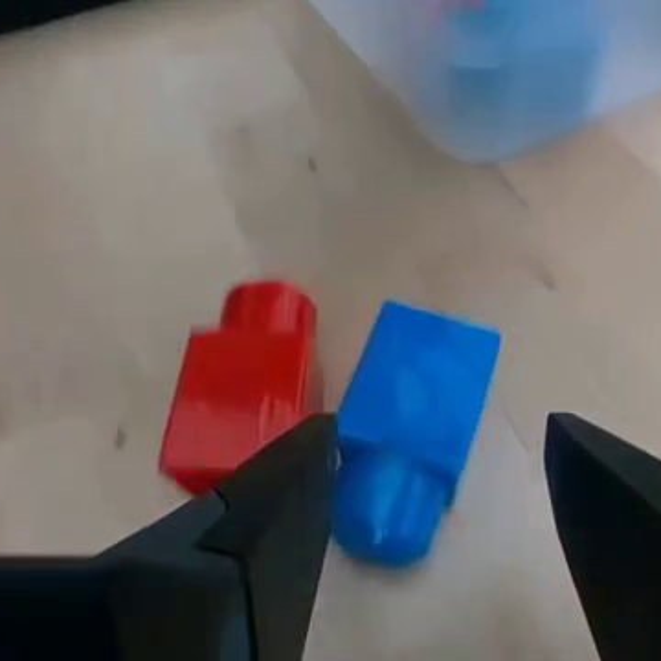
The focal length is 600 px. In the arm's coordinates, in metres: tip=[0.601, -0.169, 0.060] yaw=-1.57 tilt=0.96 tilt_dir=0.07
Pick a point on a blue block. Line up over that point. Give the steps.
Blue block: pixel (419, 414)
Spot straight below the gripper: (444, 489)
Error right in the image ≈ -0.005 m
Error up in the image ≈ 0.015 m
Image right, in the arm's axes = (cos(yaw), sin(yaw)) = (cos(-1.57), sin(-1.57)) = (0.001, -1.000)
Image up, in the arm's axes = (-sin(yaw), cos(yaw)) = (1.000, 0.001)
Move = error right × image right + error up × image up = -0.005 × (0.001, -1.000) + 0.015 × (1.000, 0.001) = (0.015, 0.005) m
Goal = tip + move = (0.601, -0.169) + (0.015, 0.005) = (0.616, -0.164) m
Length of the move = √(0.015² + 0.005²) = 0.016 m
Lined up before the move (within 0.02 m)? 0.016 < 0.02, so yes
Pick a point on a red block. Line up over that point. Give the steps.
Red block: pixel (235, 384)
Spot straight below the gripper: (444, 489)
Error right in the image ≈ -0.049 m
Error up in the image ≈ 0.024 m
Image right, in the arm's axes = (cos(yaw), sin(yaw)) = (cos(-1.57), sin(-1.57)) = (0.001, -1.000)
Image up, in the arm's axes = (-sin(yaw), cos(yaw)) = (1.000, 0.001)
Move = error right × image right + error up × image up = -0.049 × (0.001, -1.000) + 0.024 × (1.000, 0.001) = (0.024, 0.049) m
Goal = tip + move = (0.601, -0.169) + (0.024, 0.049) = (0.625, -0.120) m
Length of the move = √(0.024² + 0.049²) = 0.055 m
Lined up before the move (within 0.02 m)? 0.055 ≥ 0.02, so no
